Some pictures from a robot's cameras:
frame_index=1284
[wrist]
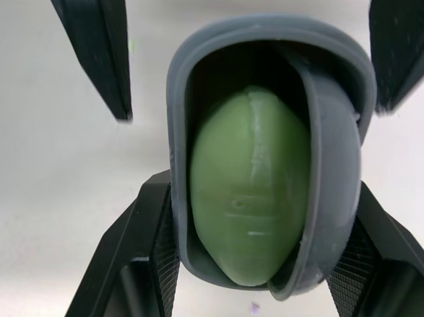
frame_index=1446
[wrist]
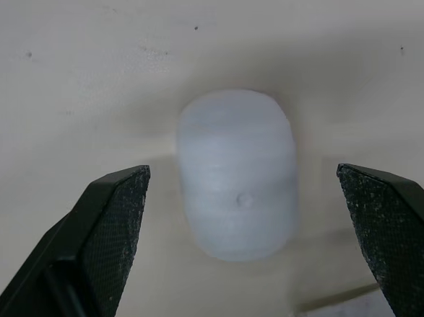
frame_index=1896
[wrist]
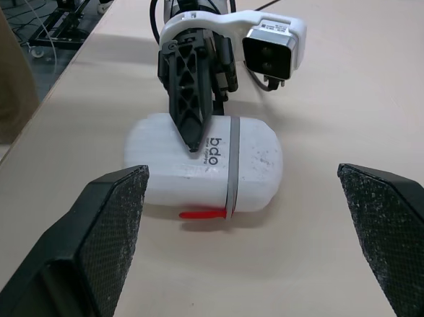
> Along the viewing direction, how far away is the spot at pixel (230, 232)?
The spot at pixel (230, 232) lies at roughly 7.2 in from the camera.
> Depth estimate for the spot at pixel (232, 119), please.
Judging by eye, the spot at pixel (232, 119) is 7.5 in from the camera.
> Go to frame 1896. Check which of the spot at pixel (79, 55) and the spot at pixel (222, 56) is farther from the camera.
Of the spot at pixel (79, 55) and the spot at pixel (222, 56), the one with the larger depth is the spot at pixel (79, 55).
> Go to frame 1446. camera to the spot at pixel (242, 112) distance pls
The camera is separated from the spot at pixel (242, 112) by 3.6 in.
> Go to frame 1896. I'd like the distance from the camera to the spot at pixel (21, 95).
The distance between the lens and the spot at pixel (21, 95) is 34.6 in.
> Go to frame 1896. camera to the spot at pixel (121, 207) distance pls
Measured from the camera, the spot at pixel (121, 207) is 3.1 in away.
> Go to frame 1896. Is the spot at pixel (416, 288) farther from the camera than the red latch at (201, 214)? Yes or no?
No.
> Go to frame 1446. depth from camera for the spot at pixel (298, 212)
The spot at pixel (298, 212) lies at roughly 3.9 in from the camera.
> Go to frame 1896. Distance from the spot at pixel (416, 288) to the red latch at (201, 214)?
The straight-line distance between the red latch at (201, 214) and the spot at pixel (416, 288) is 4.9 in.
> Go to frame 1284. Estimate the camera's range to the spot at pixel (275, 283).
From where the picture was taken, the spot at pixel (275, 283) is about 2.6 in away.
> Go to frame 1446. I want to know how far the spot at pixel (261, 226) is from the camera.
The camera's distance to the spot at pixel (261, 226) comes out to 3.6 in.
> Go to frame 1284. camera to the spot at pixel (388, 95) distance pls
The depth of the spot at pixel (388, 95) is 2.6 in.
